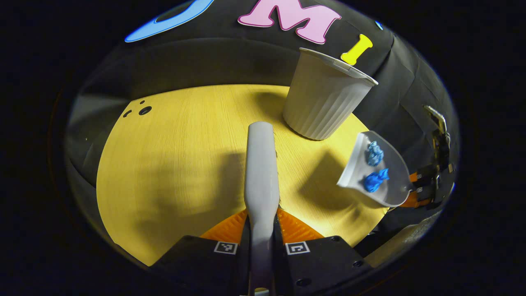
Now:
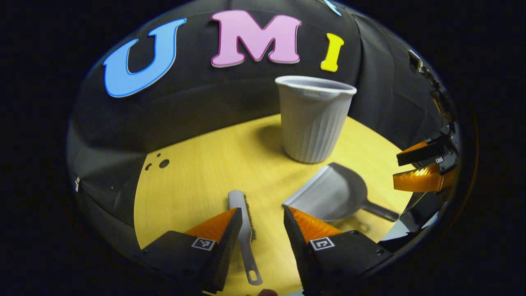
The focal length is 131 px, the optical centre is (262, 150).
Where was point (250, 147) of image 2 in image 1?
[247, 108]
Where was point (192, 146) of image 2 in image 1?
[181, 97]
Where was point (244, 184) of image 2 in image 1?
[233, 143]
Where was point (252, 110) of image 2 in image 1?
[258, 73]
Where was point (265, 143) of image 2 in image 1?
[263, 108]
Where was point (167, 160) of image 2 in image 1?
[149, 107]
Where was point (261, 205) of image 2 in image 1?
hidden
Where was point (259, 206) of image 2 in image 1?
hidden
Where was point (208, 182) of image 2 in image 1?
[190, 136]
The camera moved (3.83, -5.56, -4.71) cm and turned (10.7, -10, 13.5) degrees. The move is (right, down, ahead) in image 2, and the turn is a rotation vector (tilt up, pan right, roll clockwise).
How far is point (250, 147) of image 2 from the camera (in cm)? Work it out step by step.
Same point in image 1: (247, 108)
Lens distortion: too large to triangulate
Depth ≈ 45.7 cm
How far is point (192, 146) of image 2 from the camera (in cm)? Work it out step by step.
Same point in image 1: (181, 97)
Lens distortion: too large to triangulate
Depth ≈ 48.9 cm
